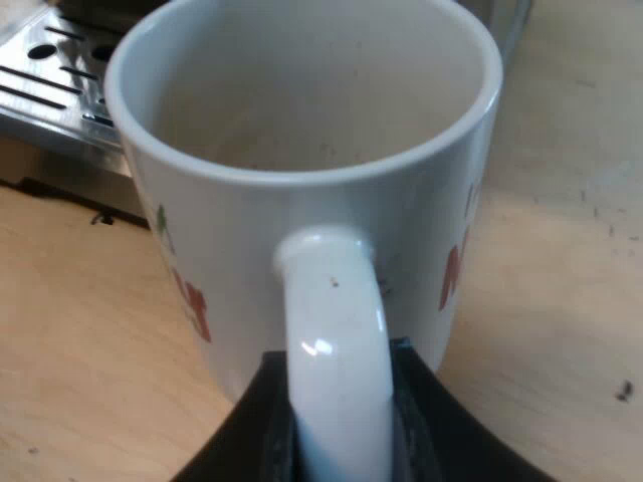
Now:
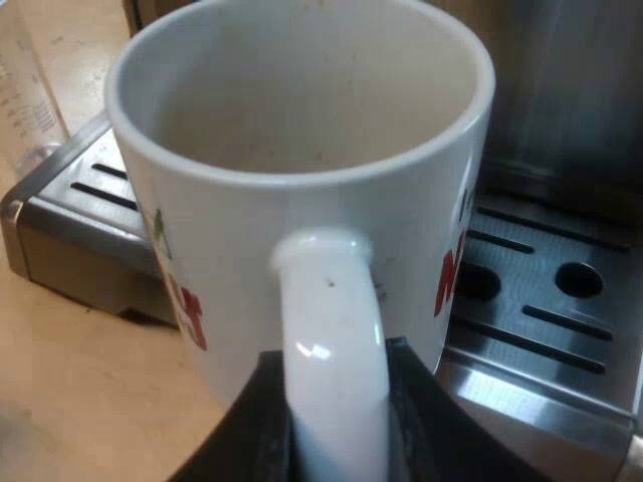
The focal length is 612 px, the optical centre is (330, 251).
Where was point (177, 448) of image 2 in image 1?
[74, 287]
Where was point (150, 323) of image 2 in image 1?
[56, 203]
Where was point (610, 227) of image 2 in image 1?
hidden
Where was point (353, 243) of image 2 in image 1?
moved
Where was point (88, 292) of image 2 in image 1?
[4, 174]
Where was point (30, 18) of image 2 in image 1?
out of view
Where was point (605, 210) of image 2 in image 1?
hidden
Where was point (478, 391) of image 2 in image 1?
hidden
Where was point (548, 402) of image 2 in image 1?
hidden
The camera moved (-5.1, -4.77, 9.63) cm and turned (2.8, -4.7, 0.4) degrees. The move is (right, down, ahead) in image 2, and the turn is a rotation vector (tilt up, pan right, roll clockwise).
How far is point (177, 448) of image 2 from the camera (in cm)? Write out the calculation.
In image 1: (74, 287)
Lens distortion: small
Corrected for the turn = (74, 287) rotated by (-2.8, 4.7, -0.4) degrees = (131, 317)
Parallax in y = 317 − 448 = -131 px
Pixels from centre = 317 − 251 = 66 px
Depth = (focal length × move down − pixels from centre × move ahead) / parallax = (612 × (-4.77) − 66 × 9.63) / (-131) = (-2919.24 − 635.58) / (-131) = -3554.82 / (-131) = 27.1 cm
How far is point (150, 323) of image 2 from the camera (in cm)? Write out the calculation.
In image 1: (56, 203)
Lens distortion: small
Corrected for the turn = (56, 203) rotated by (-2.8, 4.7, -0.4) degrees = (115, 236)
Parallax in y = 236 − 323 = -87 px
Pixels from centre = 236 − 251 = -15 px
Depth = (focal length × move down − pixels from centre × move ahead) / parallax = (612 × (-4.77) − (-15) × 9.63) / (-87) = (-2919.24 − (-144.45)) / (-87) = -2774.79 / (-87) = 31.9 cm
